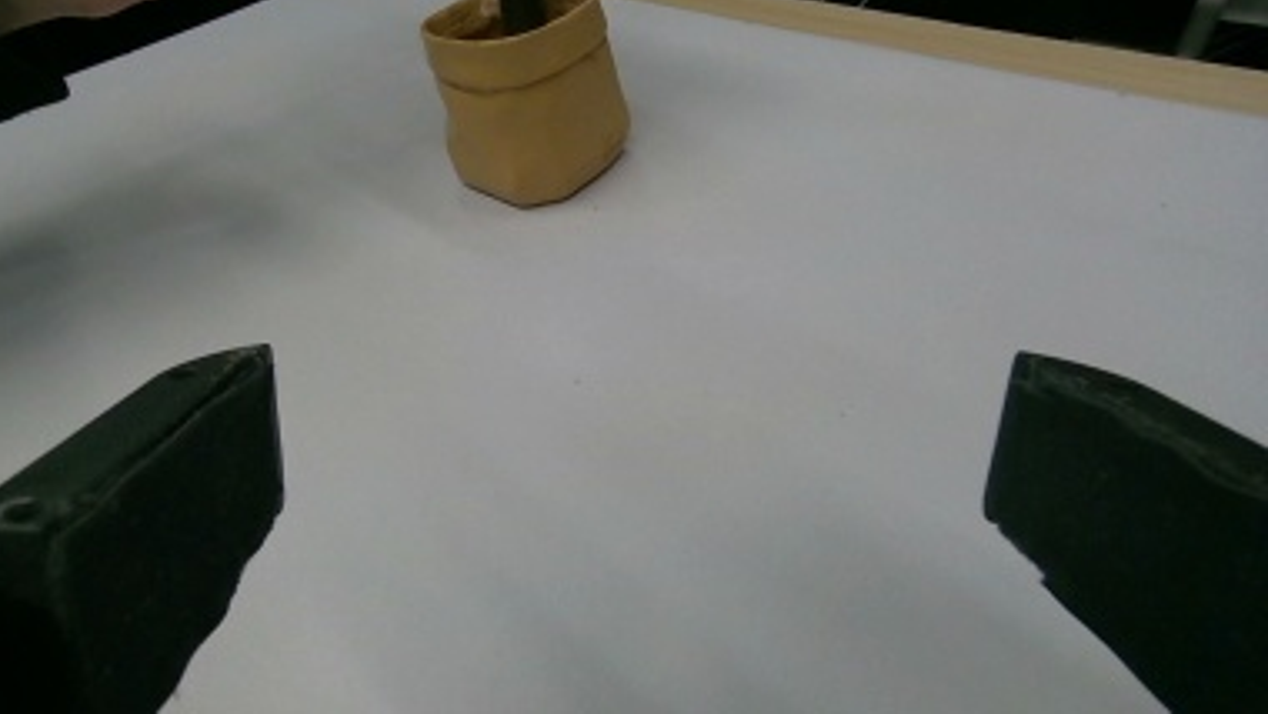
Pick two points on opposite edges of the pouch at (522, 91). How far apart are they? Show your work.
Physical span ≈ 7.4 cm
Endpoints: (449, 109), (615, 69)
Apparent span = √((615 - 449)² + (109 - 69)²) = 171 px
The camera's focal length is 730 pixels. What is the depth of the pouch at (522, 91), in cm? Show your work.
Distance from the camera = focal length · physical span / apparent span = 730 · 7.4 / 171 = 31.6 cm
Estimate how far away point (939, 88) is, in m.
0.350
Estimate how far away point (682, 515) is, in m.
0.201
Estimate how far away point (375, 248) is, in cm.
32.0
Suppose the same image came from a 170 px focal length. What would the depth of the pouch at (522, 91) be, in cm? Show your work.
Distance from the camera = focal length · physical span / apparent span = 170 · 7.4 / 171 = 7.4 cm
